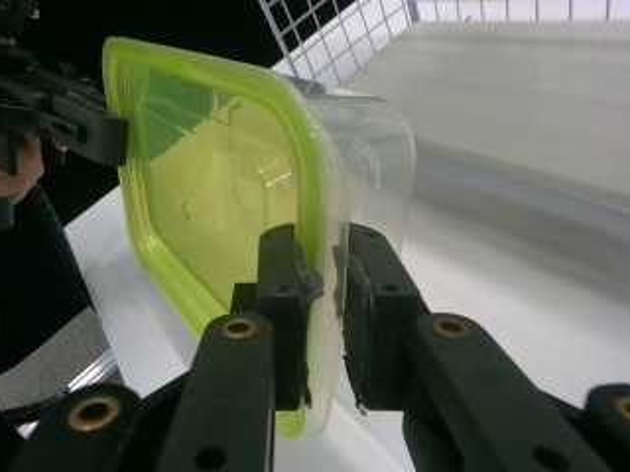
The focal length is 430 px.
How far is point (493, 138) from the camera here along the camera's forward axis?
0.948ft

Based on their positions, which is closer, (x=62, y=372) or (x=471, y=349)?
(x=471, y=349)

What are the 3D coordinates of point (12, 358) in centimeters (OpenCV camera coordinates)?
(-88.5, 36.1, 118.3)

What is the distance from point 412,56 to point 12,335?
129.5cm

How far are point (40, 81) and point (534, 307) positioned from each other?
0.283 m

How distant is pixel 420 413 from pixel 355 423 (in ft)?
0.506

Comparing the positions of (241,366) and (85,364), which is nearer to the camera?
(241,366)

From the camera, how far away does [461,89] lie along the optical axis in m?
0.339

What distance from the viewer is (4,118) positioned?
0.183 metres

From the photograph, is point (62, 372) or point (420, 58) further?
point (62, 372)

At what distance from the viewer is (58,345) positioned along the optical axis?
139.0 centimetres

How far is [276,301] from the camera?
0.244 ft

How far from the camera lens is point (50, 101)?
194 millimetres

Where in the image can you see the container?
(211, 166)

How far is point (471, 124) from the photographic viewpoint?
0.307m

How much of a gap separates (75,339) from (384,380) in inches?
61.61

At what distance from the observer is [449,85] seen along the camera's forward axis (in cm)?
34.8

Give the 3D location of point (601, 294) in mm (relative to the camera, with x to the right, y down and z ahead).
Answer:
(135, 28, 213)
